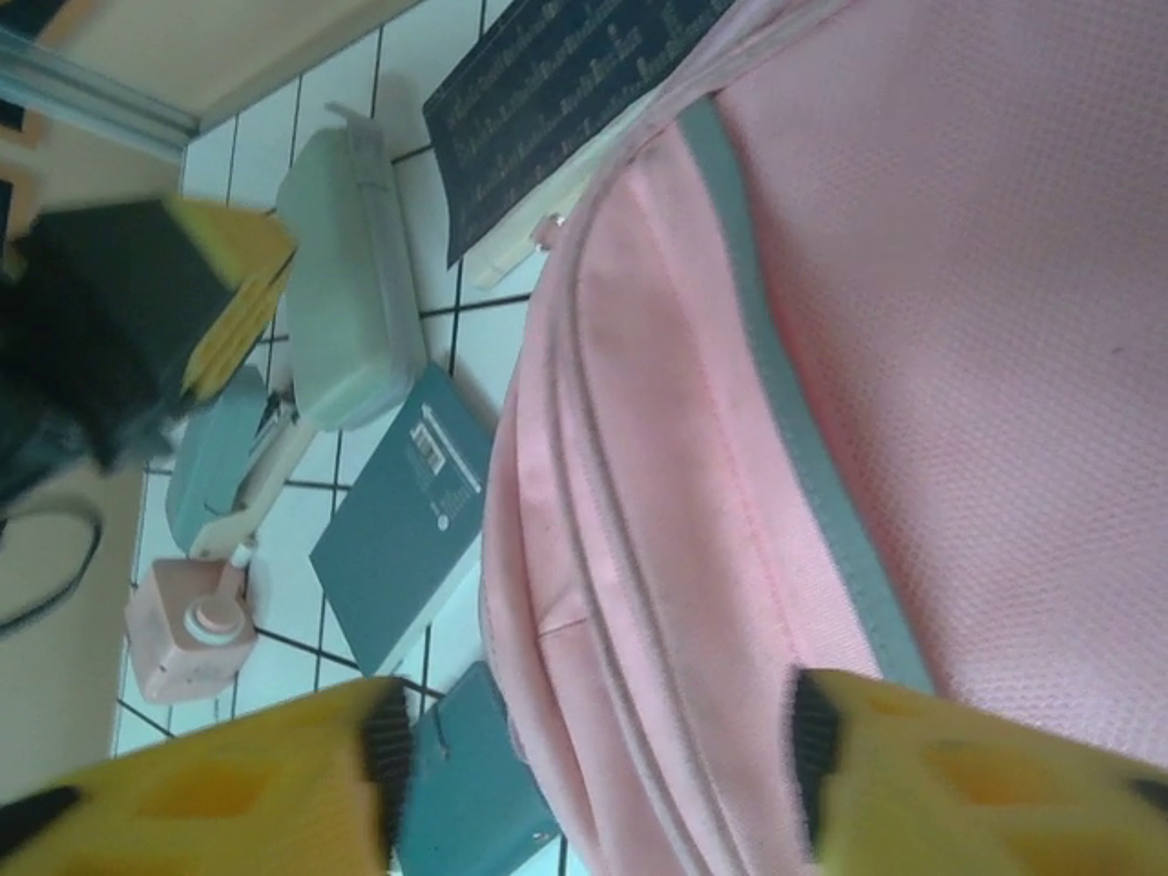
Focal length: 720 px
**How much jaw opening does the small pink bottle require?**
approximately 3.4in

**Could you check which is nearer to the camera, the pale green pencil case or the small pink bottle?**
the pale green pencil case

